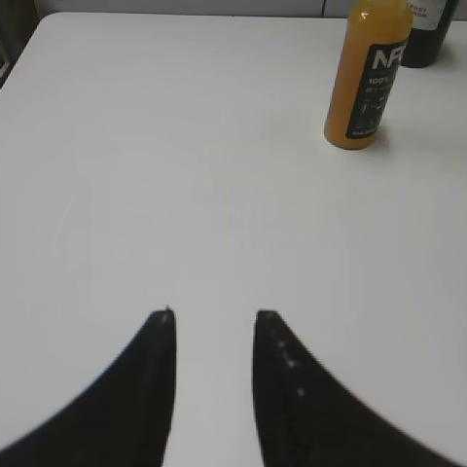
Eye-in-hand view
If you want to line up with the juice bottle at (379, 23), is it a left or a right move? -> Right
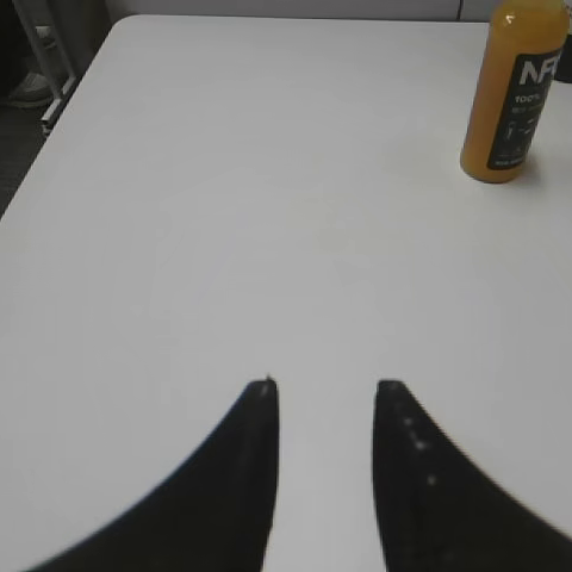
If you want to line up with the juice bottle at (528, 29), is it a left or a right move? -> Right
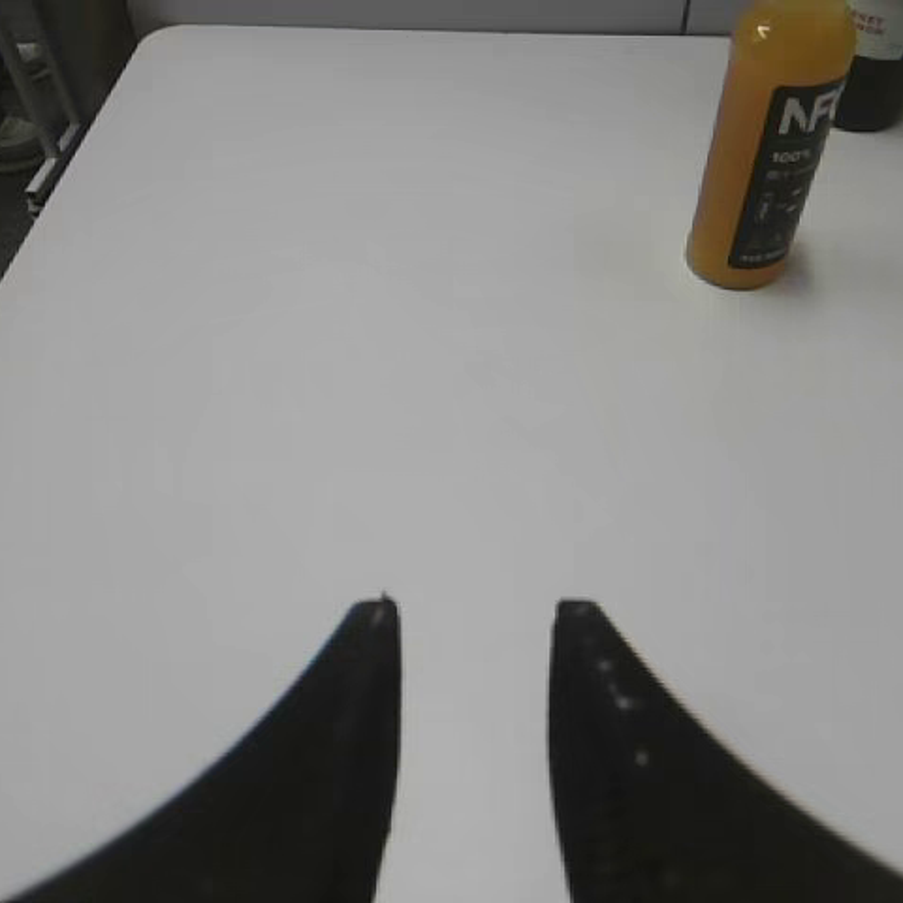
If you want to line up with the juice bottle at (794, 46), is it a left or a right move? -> Right
